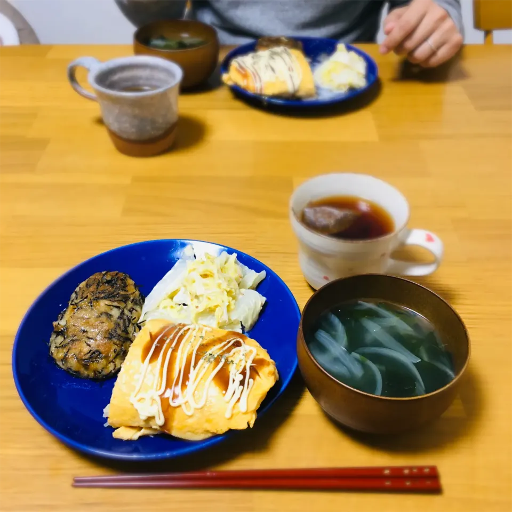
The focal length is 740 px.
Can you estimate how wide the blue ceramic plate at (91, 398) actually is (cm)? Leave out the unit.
20.0
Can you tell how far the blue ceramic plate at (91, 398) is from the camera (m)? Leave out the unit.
0.500
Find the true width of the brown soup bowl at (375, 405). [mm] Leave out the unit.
107
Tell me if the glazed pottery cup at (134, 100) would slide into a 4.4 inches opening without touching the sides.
yes
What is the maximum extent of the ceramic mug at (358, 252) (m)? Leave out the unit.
0.114
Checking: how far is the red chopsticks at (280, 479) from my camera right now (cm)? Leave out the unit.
46.2
